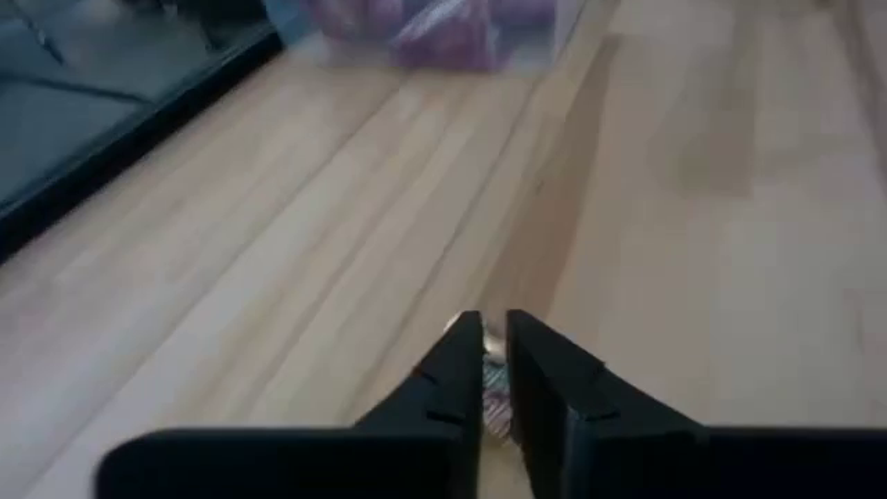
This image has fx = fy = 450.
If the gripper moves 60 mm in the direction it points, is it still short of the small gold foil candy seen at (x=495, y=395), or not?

nope

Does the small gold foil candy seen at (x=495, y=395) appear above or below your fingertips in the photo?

below

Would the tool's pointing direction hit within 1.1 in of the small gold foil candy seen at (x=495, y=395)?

nope

